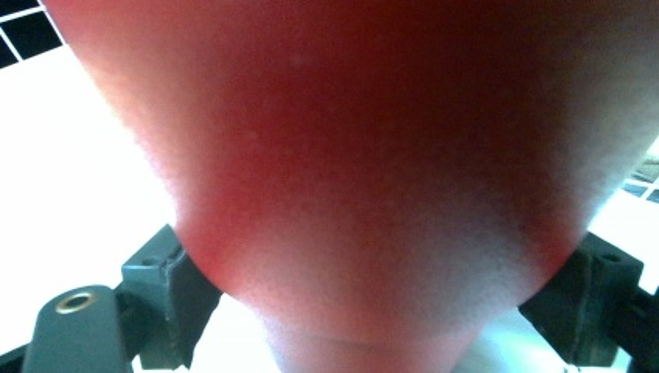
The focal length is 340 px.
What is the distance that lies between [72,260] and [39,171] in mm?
93

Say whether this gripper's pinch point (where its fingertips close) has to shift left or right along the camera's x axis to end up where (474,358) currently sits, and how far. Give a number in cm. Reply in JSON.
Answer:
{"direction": "right", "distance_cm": 4.8}

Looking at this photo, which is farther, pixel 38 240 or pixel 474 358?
pixel 38 240

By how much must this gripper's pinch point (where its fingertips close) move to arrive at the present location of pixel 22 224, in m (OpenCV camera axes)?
(-0.178, 0.015, 0.072)

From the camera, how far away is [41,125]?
261 mm

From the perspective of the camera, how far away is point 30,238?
0.582 feet

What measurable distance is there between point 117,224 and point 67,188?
5.3 cm

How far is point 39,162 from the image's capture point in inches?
8.92

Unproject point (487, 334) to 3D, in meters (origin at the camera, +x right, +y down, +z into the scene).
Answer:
(0.065, 0.061, 0.137)

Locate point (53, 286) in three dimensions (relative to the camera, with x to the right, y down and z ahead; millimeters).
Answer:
(-128, 47, 156)

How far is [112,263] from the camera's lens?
0.166m

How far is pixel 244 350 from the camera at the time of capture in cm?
13.4

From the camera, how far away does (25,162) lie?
22.6cm

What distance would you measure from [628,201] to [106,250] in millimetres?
290

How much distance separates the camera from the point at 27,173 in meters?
0.217

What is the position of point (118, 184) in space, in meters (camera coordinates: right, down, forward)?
(-0.131, -0.001, 0.210)

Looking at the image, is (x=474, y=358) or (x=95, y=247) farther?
(x=95, y=247)

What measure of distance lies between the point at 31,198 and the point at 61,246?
5.4 cm

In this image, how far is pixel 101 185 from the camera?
20.9 centimetres

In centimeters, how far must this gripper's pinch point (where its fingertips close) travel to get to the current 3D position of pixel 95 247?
14.5

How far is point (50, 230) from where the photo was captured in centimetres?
18.1

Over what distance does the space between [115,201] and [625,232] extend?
0.284m

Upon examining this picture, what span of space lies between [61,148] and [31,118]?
0.200 feet
